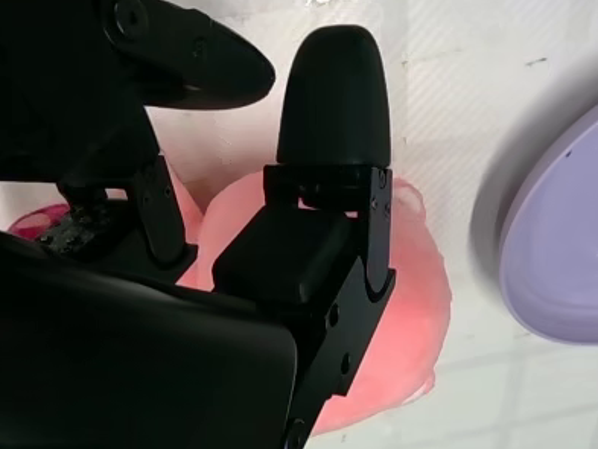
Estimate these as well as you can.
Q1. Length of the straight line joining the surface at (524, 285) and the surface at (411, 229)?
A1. 14.1 centimeters.

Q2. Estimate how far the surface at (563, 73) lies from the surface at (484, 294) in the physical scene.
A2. 14.6 centimeters.

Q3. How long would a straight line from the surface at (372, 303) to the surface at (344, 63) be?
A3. 5.3 centimeters.

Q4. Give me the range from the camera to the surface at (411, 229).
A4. 23.6 centimeters.

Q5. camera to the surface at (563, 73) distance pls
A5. 28.2 centimeters.

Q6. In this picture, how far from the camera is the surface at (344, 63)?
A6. 13.1 centimeters.

